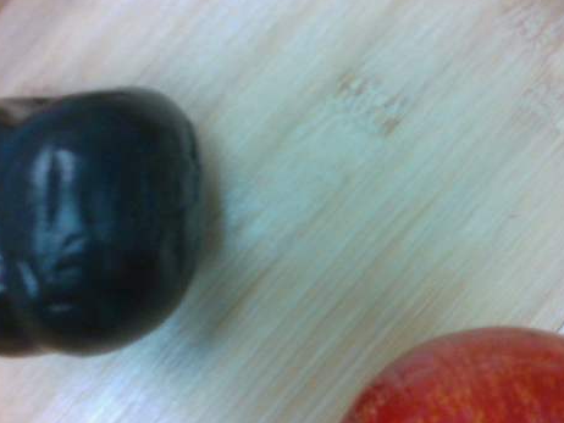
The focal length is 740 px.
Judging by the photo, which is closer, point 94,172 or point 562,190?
point 94,172

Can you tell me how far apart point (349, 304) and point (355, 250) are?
0.014 meters

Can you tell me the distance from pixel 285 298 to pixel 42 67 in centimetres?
8.7

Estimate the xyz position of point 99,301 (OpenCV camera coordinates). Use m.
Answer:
(-0.036, 0.018, 0.151)

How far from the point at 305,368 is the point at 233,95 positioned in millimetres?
75

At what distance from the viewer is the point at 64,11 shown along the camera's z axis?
19.6cm

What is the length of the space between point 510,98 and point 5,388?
153 millimetres

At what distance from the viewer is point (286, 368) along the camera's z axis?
197 millimetres

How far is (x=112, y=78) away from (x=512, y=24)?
0.351ft

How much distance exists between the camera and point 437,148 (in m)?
0.197

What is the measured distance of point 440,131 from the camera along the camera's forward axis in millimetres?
197

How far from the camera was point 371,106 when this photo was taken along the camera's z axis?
0.197m

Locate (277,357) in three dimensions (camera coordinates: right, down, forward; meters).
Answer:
(-0.001, 0.039, 0.197)

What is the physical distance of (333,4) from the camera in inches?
7.74

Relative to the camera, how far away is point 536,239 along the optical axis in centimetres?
19.7

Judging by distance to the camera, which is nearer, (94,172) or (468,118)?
(94,172)

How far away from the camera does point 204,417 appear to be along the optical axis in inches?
7.77

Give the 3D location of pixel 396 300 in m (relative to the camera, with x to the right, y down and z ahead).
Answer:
(0.031, 0.024, 0.197)

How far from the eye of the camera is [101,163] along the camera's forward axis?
149 mm

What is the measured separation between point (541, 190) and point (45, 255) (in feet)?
0.416
